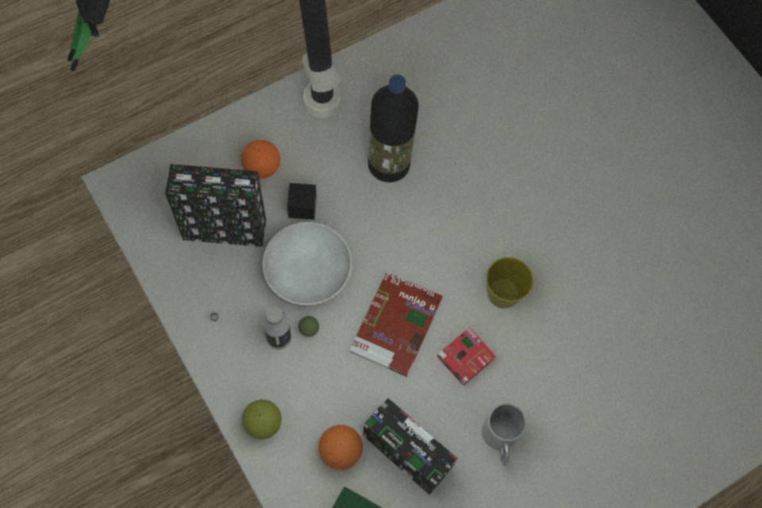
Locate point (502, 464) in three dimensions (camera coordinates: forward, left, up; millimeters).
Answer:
(1728, -217, -375)

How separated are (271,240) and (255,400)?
1.019 ft

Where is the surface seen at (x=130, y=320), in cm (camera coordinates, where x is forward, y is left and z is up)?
(252.1, 65.1, -17.2)

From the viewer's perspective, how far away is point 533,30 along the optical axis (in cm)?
213.4

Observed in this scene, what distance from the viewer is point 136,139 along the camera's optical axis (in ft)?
8.93

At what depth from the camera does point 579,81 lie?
208.9 centimetres

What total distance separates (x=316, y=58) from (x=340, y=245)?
14.22 inches

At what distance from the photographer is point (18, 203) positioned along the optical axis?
2.63 m

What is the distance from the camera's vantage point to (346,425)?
5.871ft

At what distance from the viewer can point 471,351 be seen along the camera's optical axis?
1.82 meters

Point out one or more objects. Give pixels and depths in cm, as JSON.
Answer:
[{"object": "ball", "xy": [309, 326], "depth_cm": 181.7}, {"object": "bottle", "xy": [277, 329], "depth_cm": 173.7}]

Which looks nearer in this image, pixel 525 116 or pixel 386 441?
pixel 386 441

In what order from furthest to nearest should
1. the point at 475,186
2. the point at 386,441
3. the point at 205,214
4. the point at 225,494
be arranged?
1. the point at 225,494
2. the point at 475,186
3. the point at 205,214
4. the point at 386,441

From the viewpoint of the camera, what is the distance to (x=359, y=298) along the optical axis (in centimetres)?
188.4

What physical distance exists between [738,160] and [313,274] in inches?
36.27

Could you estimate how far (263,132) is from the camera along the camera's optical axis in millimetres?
2012

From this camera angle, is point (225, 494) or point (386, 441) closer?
point (386, 441)

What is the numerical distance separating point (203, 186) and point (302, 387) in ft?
1.36
